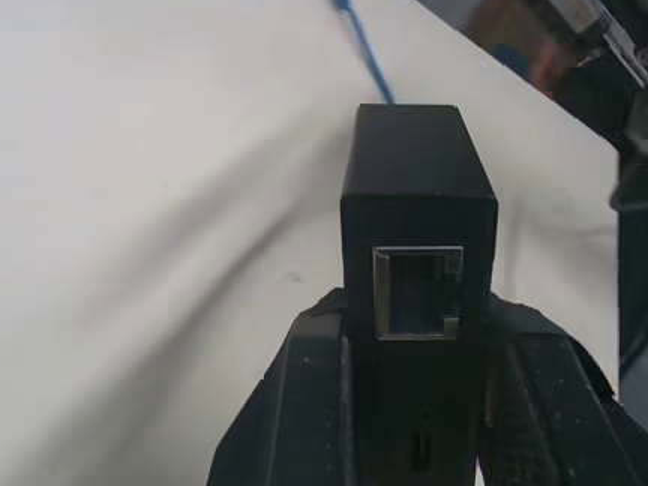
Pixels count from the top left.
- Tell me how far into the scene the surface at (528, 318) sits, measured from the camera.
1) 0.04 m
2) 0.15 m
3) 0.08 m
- 3) 0.08 m
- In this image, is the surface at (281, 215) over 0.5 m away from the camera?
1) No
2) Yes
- 1) No
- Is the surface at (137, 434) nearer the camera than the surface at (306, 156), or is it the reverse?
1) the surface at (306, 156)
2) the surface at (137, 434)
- 2) the surface at (137, 434)
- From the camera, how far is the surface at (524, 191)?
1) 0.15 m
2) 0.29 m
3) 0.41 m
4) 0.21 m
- 3) 0.41 m
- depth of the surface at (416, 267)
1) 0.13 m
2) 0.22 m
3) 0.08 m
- 3) 0.08 m
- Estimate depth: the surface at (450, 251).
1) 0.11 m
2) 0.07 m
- 2) 0.07 m
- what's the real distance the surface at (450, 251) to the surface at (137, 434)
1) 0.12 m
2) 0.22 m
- 1) 0.12 m
